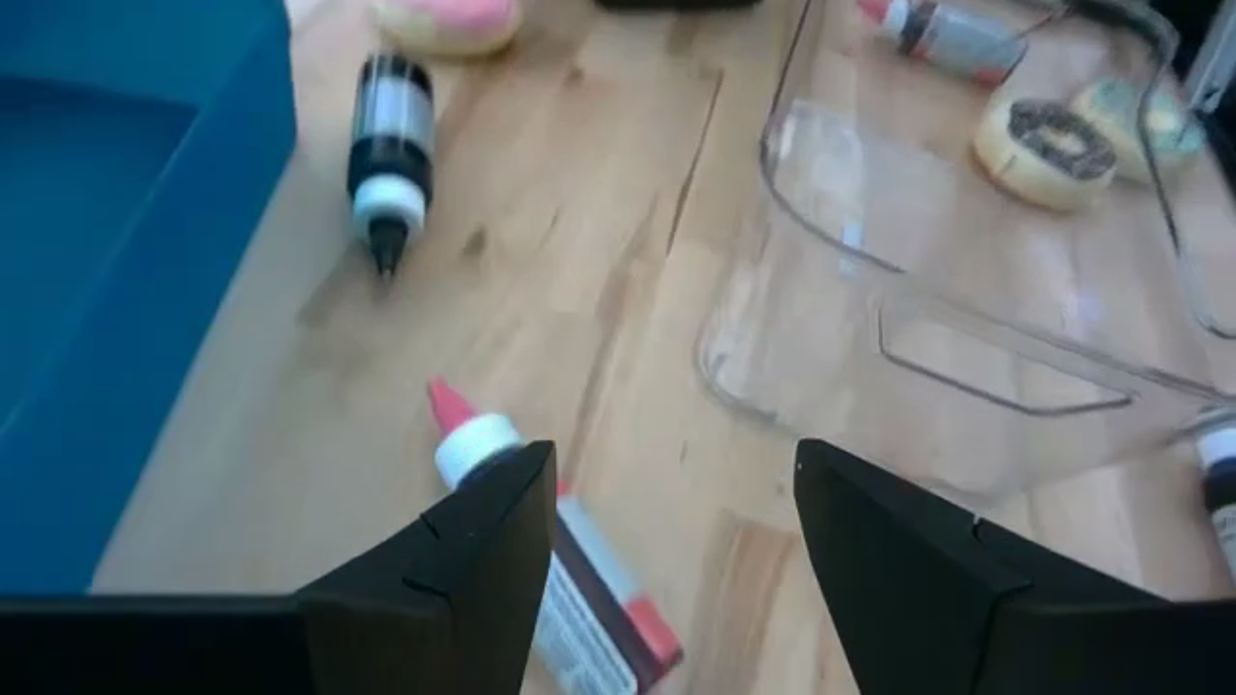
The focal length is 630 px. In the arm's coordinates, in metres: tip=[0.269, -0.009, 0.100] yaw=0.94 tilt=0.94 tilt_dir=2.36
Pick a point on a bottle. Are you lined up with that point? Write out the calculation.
Bottle: at (393, 116)
Where the gripper would land, going straight down: (603, 578)
Error right in the image ≈ -0.094 m
Error up in the image ≈ 0.185 m
Image right, in the arm's axes = (cos(yaw), sin(yaw)) = (cos(0.94), sin(0.94)) = (0.590, 0.808)
Image up, in the arm's axes = (-sin(yaw), cos(yaw)) = (-0.808, 0.590)
Move = error right × image right + error up × image up = -0.094 × (0.590, 0.808) + 0.185 × (-0.808, 0.590) = (-0.205, 0.033) m
Goal = tip + move = (0.269, -0.009) + (-0.205, 0.033) = (0.064, 0.024) m
Length of the move = √((-0.205)² + 0.033²) = 0.208 m
Lined up (within 0.02 m)? 0.208 ≥ 0.02, so no
